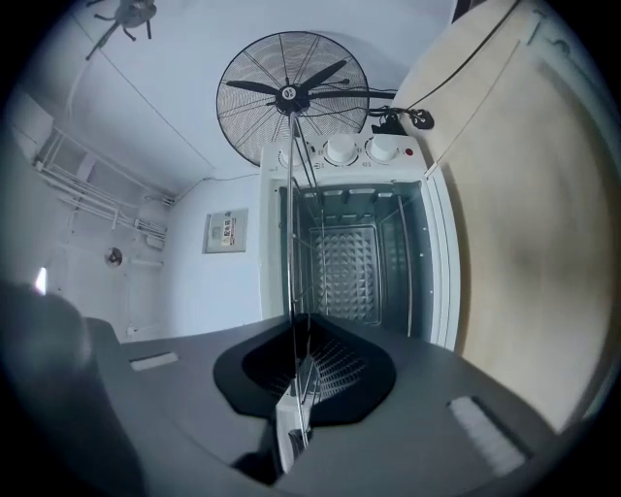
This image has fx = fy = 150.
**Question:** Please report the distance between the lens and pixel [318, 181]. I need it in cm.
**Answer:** 19.5 centimetres.

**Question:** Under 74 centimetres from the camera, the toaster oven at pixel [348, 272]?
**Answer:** Yes.

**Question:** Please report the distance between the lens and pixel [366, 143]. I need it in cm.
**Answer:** 17.9 centimetres.

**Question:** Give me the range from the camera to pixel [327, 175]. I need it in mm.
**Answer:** 188 millimetres.

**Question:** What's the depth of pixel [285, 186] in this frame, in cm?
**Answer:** 20.0 centimetres.

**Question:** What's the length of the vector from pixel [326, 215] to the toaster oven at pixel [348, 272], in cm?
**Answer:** 17.5 centimetres.

